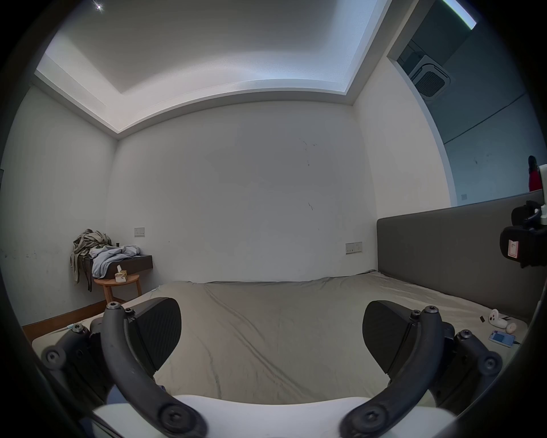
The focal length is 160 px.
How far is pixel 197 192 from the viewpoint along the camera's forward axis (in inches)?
55.45

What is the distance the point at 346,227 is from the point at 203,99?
1.981 m

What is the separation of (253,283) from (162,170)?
149.5 cm

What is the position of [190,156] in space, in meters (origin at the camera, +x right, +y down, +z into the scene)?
(-0.847, -0.652, 1.438)

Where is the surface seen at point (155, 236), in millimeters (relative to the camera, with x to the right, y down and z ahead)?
(-1205, 169, 1374)

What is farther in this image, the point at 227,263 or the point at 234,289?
the point at 227,263

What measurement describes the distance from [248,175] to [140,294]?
1482mm

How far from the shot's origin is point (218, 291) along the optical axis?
1.123 m

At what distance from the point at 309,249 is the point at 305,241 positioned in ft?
0.261

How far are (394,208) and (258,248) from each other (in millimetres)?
1219

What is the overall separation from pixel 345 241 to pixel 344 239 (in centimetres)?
2.0

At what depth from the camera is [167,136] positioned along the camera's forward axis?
146.0 centimetres

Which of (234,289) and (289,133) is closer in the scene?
(234,289)

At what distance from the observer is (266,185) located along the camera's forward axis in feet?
4.630

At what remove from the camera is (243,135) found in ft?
4.766

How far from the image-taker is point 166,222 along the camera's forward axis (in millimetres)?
1386

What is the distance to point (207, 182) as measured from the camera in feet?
4.645

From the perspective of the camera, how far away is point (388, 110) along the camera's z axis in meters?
0.936

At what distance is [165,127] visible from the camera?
1.472 m

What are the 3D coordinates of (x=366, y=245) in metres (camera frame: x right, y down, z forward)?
(0.875, 0.242, 1.360)

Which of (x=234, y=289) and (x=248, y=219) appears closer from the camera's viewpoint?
(x=234, y=289)
